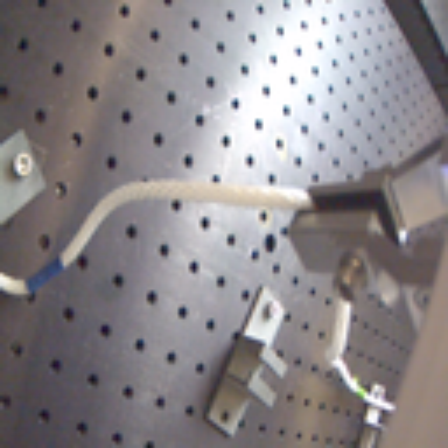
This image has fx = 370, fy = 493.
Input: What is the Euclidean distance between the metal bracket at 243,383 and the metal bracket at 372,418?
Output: I get 8.9 inches.
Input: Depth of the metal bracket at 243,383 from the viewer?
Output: I'd estimate 9.9 inches.
